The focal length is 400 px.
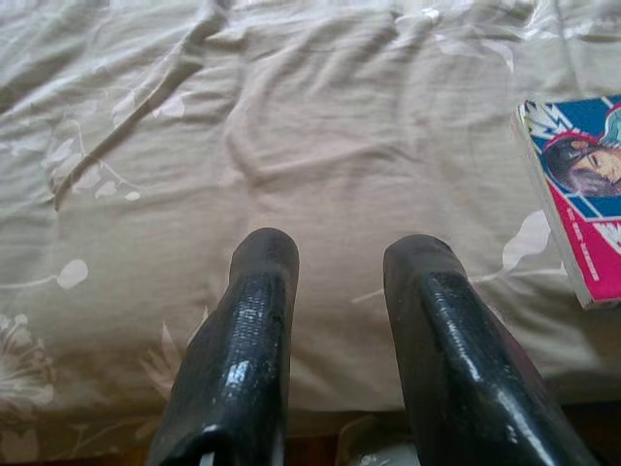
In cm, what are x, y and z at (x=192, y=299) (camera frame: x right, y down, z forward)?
(-7.6, 4.3, 25.3)

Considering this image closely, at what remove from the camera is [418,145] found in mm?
289

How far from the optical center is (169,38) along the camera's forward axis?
0.35 meters

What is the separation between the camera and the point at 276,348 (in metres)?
0.06

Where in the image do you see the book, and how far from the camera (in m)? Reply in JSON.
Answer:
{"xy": [582, 184], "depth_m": 0.255}

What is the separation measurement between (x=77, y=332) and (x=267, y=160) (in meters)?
0.17

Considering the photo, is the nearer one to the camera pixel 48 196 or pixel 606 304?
pixel 606 304

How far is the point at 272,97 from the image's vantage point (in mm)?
317

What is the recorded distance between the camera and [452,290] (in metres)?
0.07

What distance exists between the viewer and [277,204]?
277mm

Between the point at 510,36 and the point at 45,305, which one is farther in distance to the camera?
the point at 510,36

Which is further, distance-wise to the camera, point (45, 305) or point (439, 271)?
point (45, 305)

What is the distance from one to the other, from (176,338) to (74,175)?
154 mm

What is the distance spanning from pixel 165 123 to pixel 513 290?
0.28m

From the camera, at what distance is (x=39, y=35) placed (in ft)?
1.19

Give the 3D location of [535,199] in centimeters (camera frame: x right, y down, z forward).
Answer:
(15.4, -2.3, 26.4)

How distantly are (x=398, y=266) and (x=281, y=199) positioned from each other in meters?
0.20

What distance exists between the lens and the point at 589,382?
0.24 m
